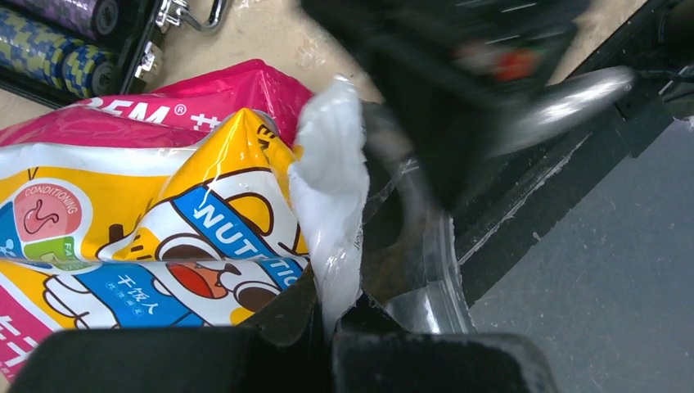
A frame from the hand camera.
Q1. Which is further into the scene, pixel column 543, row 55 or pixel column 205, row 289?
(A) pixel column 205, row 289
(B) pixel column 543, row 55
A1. (A) pixel column 205, row 289

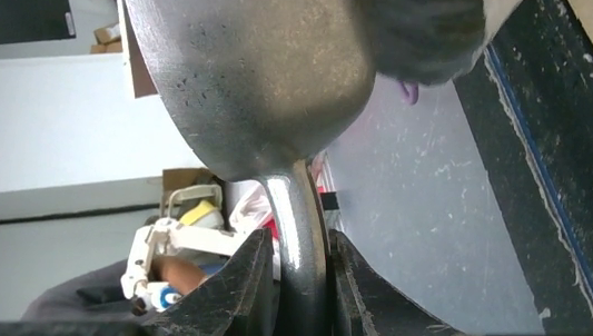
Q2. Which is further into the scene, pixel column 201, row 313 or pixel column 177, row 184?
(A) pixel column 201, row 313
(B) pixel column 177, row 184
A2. (B) pixel column 177, row 184

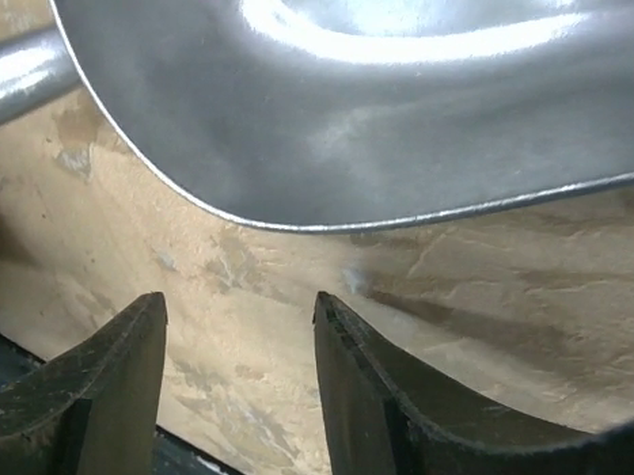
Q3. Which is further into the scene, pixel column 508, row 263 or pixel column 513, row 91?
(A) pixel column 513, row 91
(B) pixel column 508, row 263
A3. (B) pixel column 508, row 263

